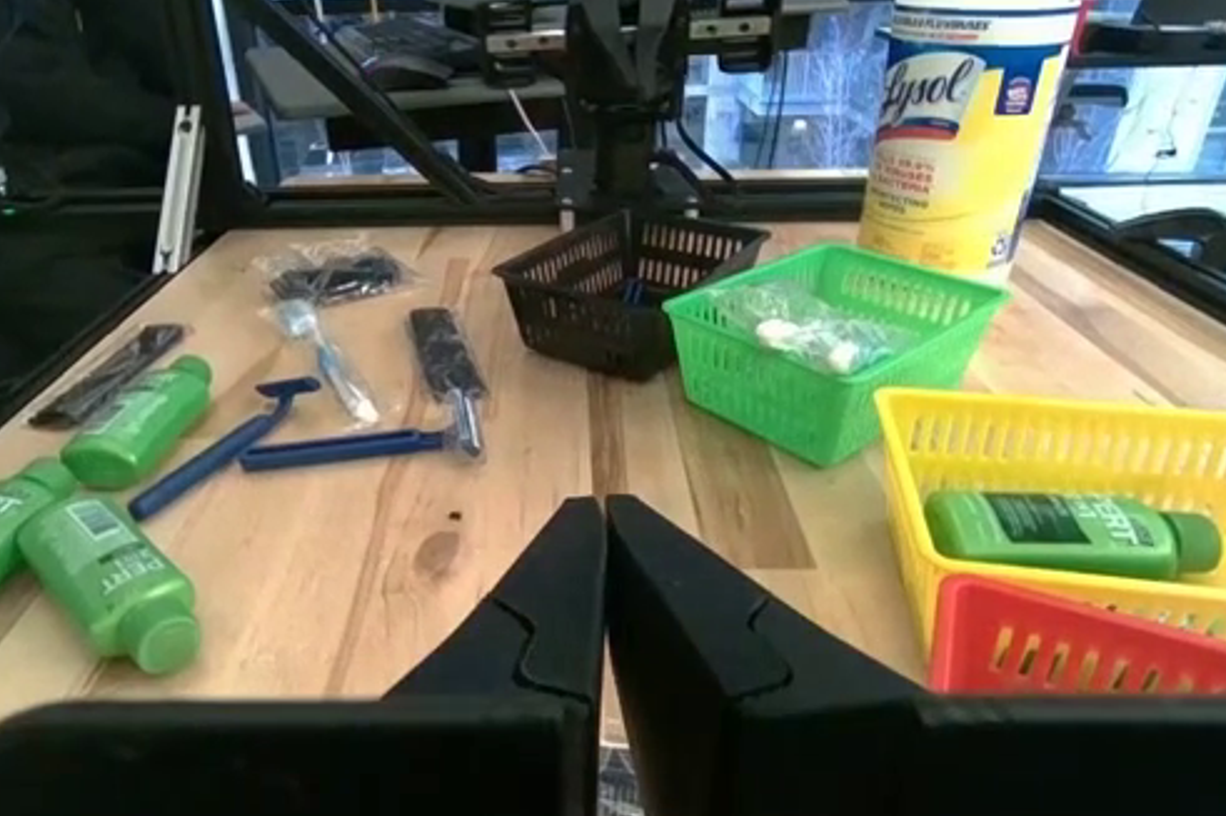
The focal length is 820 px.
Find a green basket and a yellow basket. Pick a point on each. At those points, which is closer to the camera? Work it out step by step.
Green basket: at (805, 408), depth ~ 36.5 cm
Yellow basket: at (1222, 462), depth ~ 31.1 cm
Depths: 31.1 < 36.5
Closer to the camera: yellow basket
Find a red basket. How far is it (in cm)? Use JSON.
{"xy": [1027, 642], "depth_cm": 22.9}
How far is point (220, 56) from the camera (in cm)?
67.4
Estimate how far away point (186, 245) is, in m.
0.66
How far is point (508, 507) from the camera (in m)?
0.36
